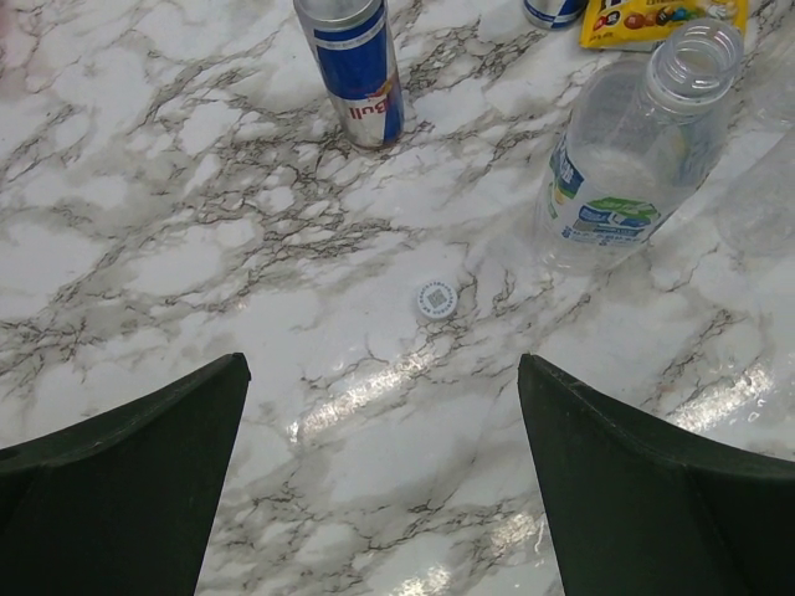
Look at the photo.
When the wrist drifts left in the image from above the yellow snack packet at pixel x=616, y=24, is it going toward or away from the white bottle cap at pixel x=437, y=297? Toward.
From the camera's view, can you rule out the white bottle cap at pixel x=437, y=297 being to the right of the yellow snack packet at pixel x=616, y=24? Yes.
